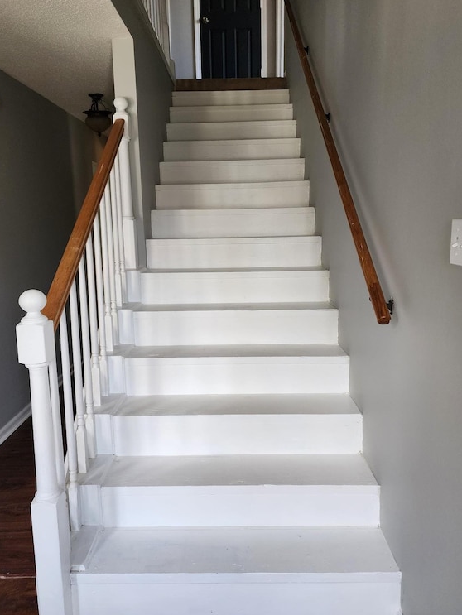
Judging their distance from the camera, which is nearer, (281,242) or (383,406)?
(383,406)

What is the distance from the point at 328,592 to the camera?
1.50 metres

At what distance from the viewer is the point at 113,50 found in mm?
2393

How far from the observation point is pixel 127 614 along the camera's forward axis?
1523 mm

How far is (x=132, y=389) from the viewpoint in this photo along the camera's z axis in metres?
2.09

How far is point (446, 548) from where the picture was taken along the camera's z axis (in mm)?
1162

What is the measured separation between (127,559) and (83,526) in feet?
0.79

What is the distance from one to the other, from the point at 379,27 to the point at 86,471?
191 centimetres

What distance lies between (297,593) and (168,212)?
6.97 ft

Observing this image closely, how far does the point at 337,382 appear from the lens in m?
2.10

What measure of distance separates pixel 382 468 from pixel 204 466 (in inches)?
26.4

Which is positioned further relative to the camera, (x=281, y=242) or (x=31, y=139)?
(x=31, y=139)

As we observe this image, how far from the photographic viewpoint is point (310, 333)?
231 cm

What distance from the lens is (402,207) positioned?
1.37 meters

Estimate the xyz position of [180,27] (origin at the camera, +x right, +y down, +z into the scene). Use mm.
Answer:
(-605, -3385, 5376)

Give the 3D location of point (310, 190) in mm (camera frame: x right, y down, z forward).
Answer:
(519, -760, 2921)

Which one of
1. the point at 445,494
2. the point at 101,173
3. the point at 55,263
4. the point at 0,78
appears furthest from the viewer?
the point at 55,263

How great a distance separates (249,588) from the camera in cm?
150

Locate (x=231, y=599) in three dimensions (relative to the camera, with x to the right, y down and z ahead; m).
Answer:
(0.00, 0.95, 1.51)

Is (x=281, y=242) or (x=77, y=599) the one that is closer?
(x=77, y=599)

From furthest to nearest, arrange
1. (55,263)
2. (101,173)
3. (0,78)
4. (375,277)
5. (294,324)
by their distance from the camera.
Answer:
(55,263) > (0,78) > (294,324) > (101,173) > (375,277)

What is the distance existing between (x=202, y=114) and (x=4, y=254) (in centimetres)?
189

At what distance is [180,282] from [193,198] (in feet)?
2.67
